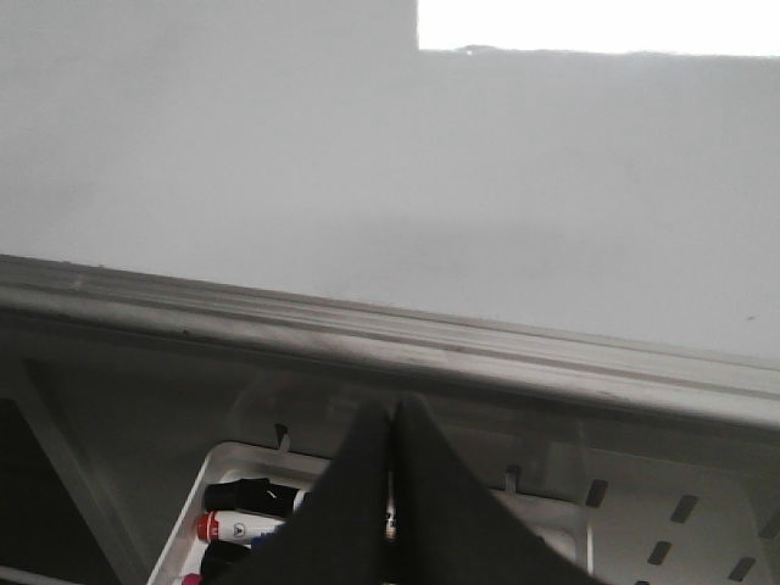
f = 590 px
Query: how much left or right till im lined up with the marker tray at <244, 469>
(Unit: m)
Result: left by 0.080
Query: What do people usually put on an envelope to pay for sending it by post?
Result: A postage stamp
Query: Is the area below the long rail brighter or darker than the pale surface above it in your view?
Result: Darker
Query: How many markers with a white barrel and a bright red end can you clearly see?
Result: Just one
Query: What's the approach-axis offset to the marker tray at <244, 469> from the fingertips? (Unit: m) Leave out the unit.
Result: 0.170
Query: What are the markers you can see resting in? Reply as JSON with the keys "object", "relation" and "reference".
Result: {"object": "markers", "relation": "in", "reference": "white tray"}
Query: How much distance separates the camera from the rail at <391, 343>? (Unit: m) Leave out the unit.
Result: 0.190
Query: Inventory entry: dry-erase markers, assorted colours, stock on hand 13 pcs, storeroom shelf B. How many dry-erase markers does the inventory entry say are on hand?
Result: 13 pcs
